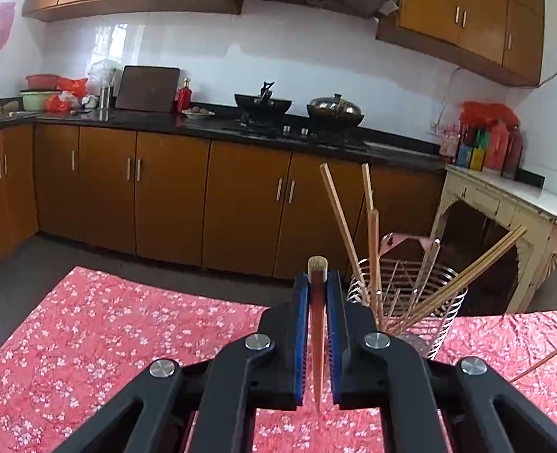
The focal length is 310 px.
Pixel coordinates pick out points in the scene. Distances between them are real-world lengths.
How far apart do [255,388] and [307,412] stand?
26.8cm

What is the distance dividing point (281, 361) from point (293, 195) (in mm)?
1334

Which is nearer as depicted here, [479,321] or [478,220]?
[479,321]

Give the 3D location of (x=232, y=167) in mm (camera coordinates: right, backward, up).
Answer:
(-206, -1351, 256)

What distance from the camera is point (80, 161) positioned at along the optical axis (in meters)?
1.332

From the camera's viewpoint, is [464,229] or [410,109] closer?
[464,229]

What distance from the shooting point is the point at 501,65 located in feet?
4.208

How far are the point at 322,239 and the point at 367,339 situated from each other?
141.9 cm

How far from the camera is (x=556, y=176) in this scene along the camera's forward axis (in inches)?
48.26

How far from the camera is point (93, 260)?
1.458 metres

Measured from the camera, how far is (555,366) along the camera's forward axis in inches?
12.62

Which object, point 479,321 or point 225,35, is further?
point 225,35

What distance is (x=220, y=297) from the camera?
4.688 feet

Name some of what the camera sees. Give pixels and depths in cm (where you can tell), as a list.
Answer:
- wire utensil holder (404,302)
- red floral table (93,354): 29.5 cm
- wooden chopstick (317,329)
- counter (169,178): 136.7 cm

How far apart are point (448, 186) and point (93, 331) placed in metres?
1.440

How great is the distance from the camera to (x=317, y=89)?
5.637ft

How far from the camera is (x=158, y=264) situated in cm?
157.8

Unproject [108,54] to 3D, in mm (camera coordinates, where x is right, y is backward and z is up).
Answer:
(-1188, -1621, 1104)
